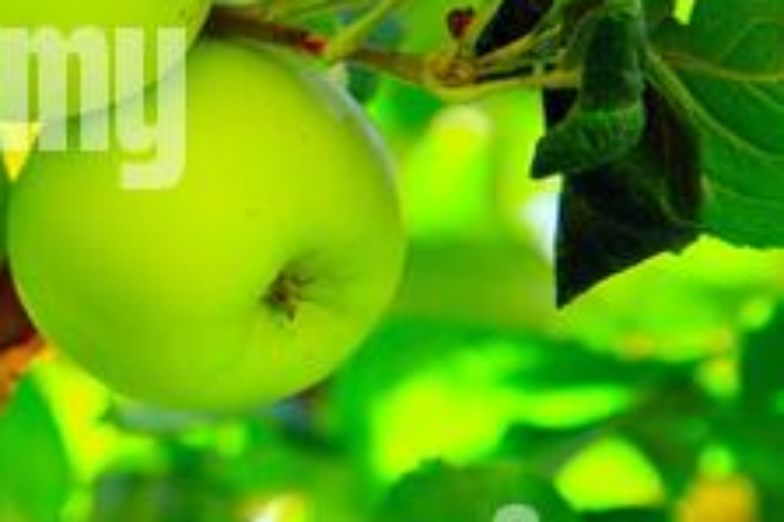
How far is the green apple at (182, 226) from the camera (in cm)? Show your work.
Endpoints: (6, 226), (405, 226)
Real size ≈ 6.0 cm
Size in pixels = 405 - 6 = 399 px
Focal length ≈ 3520 px
Distance = focal length * real size / size in pixels = 3520 * 6.0 / 399 = 52.9 cm
